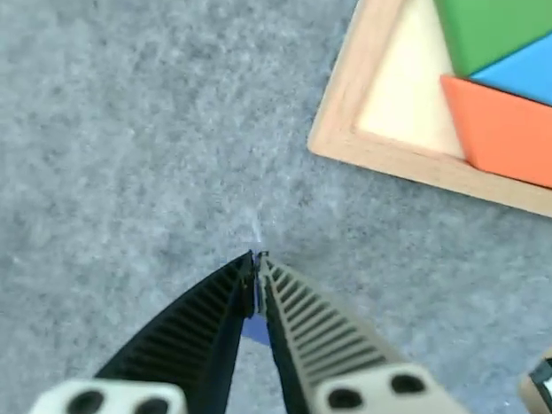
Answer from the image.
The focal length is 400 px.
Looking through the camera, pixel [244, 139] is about 0.131 m away.
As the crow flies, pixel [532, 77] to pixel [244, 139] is 0.090 m.
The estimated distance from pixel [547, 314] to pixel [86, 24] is 0.218 m.
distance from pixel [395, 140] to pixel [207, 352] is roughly 0.089 m
